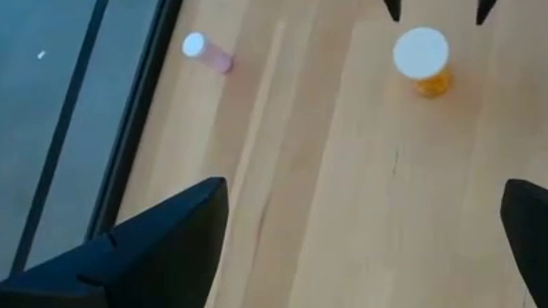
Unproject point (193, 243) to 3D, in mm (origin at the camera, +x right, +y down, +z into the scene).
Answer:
(-16, 18, 95)

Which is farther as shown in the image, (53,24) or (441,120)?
(53,24)

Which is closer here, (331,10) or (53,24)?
(331,10)

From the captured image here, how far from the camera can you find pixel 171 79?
0.564m

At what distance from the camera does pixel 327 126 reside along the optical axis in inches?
17.89

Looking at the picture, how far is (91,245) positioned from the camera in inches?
3.04

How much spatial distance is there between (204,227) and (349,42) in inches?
15.62

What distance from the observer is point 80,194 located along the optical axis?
5.827ft

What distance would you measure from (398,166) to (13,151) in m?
2.008

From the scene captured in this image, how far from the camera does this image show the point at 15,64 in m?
2.134

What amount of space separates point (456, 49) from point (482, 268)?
202mm

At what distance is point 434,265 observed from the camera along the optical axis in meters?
0.382

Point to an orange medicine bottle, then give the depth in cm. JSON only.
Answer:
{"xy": [421, 61], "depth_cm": 35.5}

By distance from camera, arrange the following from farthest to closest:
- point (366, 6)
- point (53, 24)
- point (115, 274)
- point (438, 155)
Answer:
point (53, 24)
point (366, 6)
point (438, 155)
point (115, 274)

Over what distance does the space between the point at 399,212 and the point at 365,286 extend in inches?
2.93

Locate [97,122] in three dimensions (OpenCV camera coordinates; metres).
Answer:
(-0.683, -0.128, 1.820)

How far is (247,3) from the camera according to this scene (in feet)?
1.753

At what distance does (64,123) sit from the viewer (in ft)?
6.296
